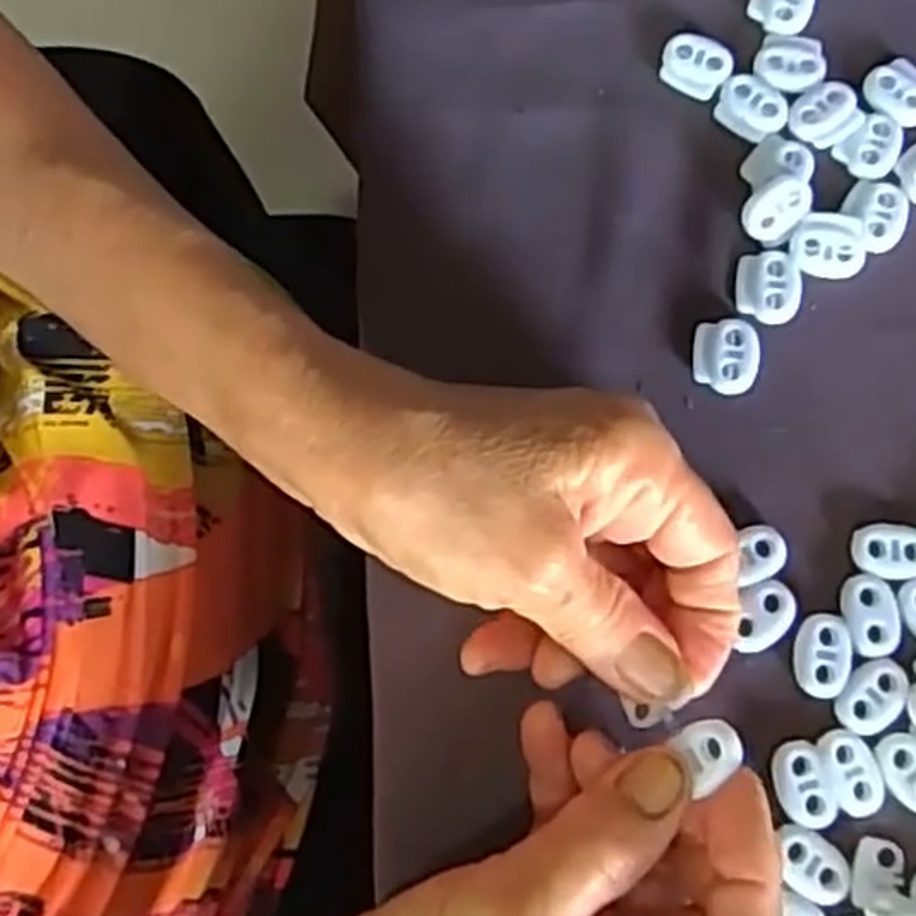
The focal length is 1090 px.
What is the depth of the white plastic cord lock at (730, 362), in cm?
32.3
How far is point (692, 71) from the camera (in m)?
0.34
